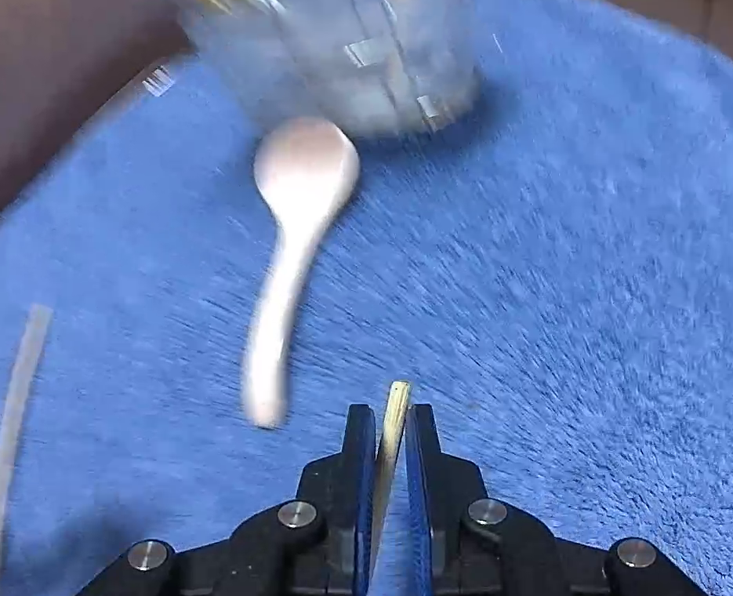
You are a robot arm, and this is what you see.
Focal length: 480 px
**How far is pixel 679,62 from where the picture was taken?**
22.4 centimeters

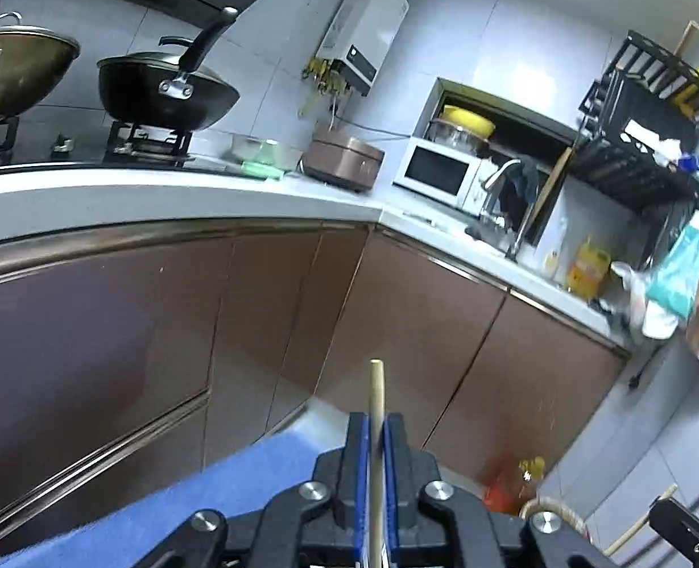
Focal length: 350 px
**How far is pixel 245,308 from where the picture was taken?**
64.5 centimeters

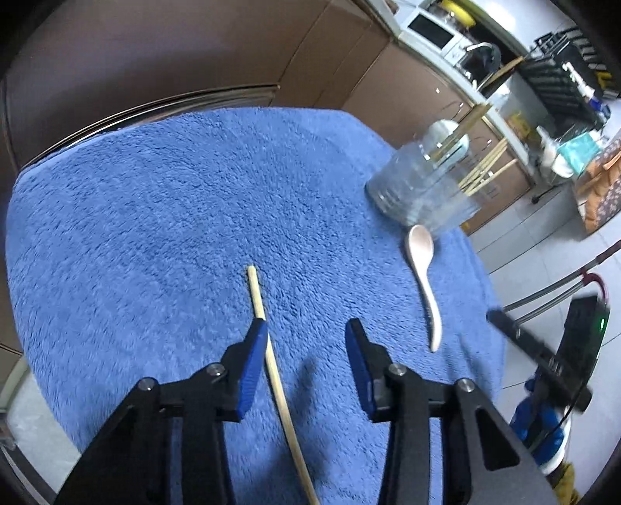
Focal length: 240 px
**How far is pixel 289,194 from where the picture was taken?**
22.3 centimeters

